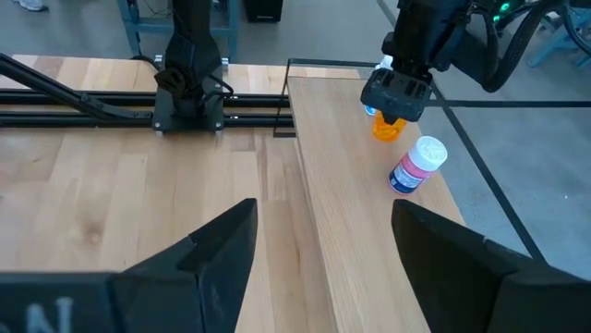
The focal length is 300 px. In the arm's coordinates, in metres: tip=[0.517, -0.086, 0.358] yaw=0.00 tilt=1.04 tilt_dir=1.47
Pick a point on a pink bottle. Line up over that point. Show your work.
Pink bottle: pixel (412, 171)
Spot straight below the gripper: below the image
Gap right in the image ≈ 0.158 m
Gap up in the image ≈ 0.160 m
Image right, in the arm's axes = (cos(yaw), sin(yaw)) = (cos(0.00), sin(0.00)) = (1.000, 0.000)
Image up, in the arm's axes = (-sin(yaw), cos(yaw)) = (0.000, 1.000)
Move = gap right × image right + gap up × image up = 0.158 × (1.000, 0.000) + 0.160 × (0.000, 1.000) = (0.158, 0.160) m
New position = tip + move = (0.517, -0.086) + (0.158, 0.160) = (0.675, 0.074) m
Distance to move = √(0.158² + 0.160²) = 0.225 m
Lined up already (within 0.02 m)? 0.225 ≥ 0.02, so no
